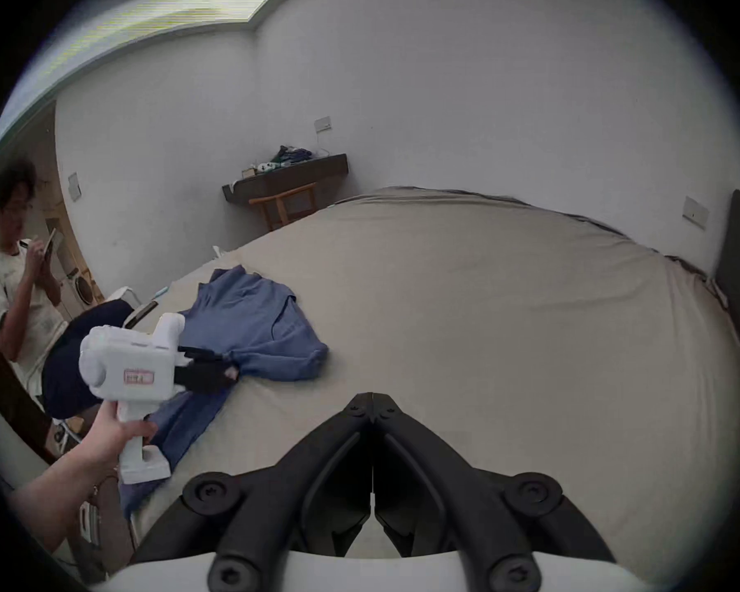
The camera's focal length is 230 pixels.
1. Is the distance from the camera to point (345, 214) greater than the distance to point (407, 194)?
no
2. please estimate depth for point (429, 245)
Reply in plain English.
Point (429, 245) sits about 0.591 m away.
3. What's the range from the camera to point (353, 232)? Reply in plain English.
About 0.739 m from the camera.
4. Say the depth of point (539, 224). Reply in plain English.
Point (539, 224) sits about 0.670 m away.
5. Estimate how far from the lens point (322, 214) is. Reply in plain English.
1.013 m, roughly.
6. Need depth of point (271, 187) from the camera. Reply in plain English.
Roughly 1.125 m from the viewpoint.
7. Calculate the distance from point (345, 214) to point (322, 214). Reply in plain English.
Close to 0.145 m.
